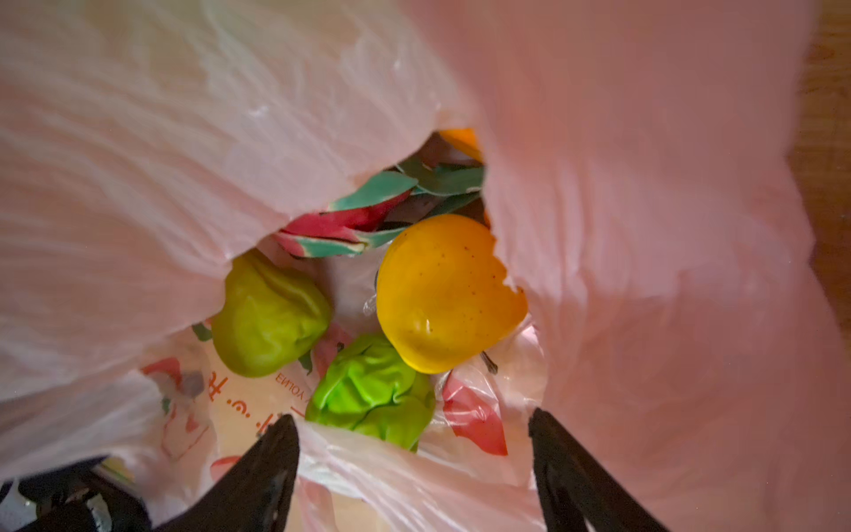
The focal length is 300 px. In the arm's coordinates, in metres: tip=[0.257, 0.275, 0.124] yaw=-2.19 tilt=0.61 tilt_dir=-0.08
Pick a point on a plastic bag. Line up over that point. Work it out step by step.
Plastic bag: at (193, 120)
Where the gripper would land: (448, 376)
Error right in the picture: about -0.029 m
Error up in the picture: about 0.075 m
Picture right, in the arm's axes = (cos(yaw), sin(yaw)) = (cos(-2.19), sin(-2.19)) = (-0.580, -0.814)
Picture up, in the arm's axes = (-sin(yaw), cos(yaw)) = (0.814, -0.580)
Move = error right * picture right + error up * picture up = -0.029 * (-0.580, -0.814) + 0.075 * (0.814, -0.580) = (0.078, -0.020) m
New position = tip + move = (0.257, 0.275) + (0.078, -0.020) = (0.335, 0.255) m
Length of the move = sqrt(0.078^2 + (-0.020)^2) = 0.081 m
Lined up to begin with (within 0.02 m)? 0.081 >= 0.02, so no
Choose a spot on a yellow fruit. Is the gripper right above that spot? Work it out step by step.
Yellow fruit: at (450, 309)
Where the gripper would land: (448, 376)
Error right in the picture: about 0.005 m
Error up in the picture: about 0.031 m
Picture right, in the arm's axes = (cos(yaw), sin(yaw)) = (cos(-2.19), sin(-2.19)) = (-0.580, -0.814)
Picture up, in the arm's axes = (-sin(yaw), cos(yaw)) = (0.814, -0.580)
Move = error right * picture right + error up * picture up = 0.005 * (-0.580, -0.814) + 0.031 * (0.814, -0.580) = (0.022, -0.022) m
New position = tip + move = (0.257, 0.275) + (0.022, -0.022) = (0.279, 0.253) m
Length of the move = sqrt(0.022^2 + (-0.022)^2) = 0.031 m
Lined up (within 0.02 m)? 0.031 >= 0.02, so no
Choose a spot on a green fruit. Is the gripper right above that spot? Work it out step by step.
Green fruit: at (273, 320)
Where the gripper would land: (448, 376)
Error right in the picture: about -0.106 m
Error up in the picture: about 0.020 m
Picture right, in the arm's axes = (cos(yaw), sin(yaw)) = (cos(-2.19), sin(-2.19)) = (-0.580, -0.814)
Picture up, in the arm's axes = (-sin(yaw), cos(yaw)) = (0.814, -0.580)
Move = error right * picture right + error up * picture up = -0.106 * (-0.580, -0.814) + 0.020 * (0.814, -0.580) = (0.078, 0.075) m
New position = tip + move = (0.257, 0.275) + (0.078, 0.075) = (0.335, 0.350) m
Length of the move = sqrt(0.078^2 + 0.075^2) = 0.108 m
Lined up (within 0.02 m)? 0.108 >= 0.02, so no
